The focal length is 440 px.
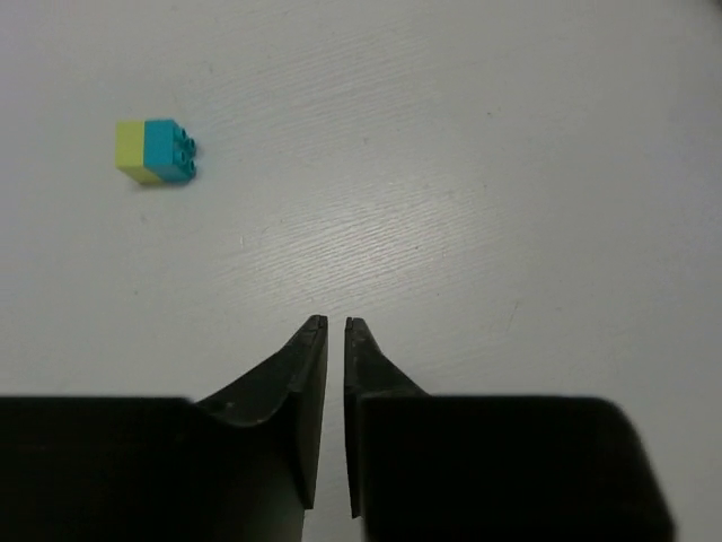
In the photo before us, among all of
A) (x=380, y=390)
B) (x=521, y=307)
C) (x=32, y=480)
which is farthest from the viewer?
(x=521, y=307)

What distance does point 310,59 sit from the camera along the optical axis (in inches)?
12.83

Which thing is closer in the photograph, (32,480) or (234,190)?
(32,480)

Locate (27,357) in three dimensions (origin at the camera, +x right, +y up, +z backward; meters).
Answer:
(-0.225, -0.057, -0.303)

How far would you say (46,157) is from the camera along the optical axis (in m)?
0.32

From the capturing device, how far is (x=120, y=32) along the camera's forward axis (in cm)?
33.3

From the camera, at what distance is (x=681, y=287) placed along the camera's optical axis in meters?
0.30

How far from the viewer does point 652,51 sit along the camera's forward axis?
0.32 meters

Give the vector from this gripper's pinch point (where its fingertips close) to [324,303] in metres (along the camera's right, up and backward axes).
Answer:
(-0.014, -0.002, -0.152)

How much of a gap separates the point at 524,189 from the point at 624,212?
71 millimetres

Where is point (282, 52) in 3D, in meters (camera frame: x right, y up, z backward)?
(-0.052, 0.166, -0.327)

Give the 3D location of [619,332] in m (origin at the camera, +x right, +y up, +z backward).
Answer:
(0.178, -0.038, -0.293)

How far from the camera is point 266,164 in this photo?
0.32 meters

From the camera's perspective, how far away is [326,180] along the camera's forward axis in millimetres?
313

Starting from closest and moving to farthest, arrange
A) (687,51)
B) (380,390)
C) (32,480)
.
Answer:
(32,480), (380,390), (687,51)

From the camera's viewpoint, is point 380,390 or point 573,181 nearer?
point 380,390

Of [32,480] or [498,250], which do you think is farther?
[498,250]

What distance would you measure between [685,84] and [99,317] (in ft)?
1.47

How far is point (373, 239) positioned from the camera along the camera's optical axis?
307 mm

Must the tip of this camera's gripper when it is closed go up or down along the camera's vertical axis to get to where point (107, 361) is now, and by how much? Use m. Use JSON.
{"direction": "down", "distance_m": 0.042}

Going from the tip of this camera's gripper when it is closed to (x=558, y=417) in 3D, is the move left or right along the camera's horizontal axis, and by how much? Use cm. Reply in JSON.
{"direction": "right", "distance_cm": 2.1}

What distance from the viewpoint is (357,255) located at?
0.31 meters

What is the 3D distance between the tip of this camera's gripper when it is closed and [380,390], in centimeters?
6.6

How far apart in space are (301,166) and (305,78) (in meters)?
0.07

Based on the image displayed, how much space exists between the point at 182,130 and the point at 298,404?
10.68 inches

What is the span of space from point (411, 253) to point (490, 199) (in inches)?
2.65
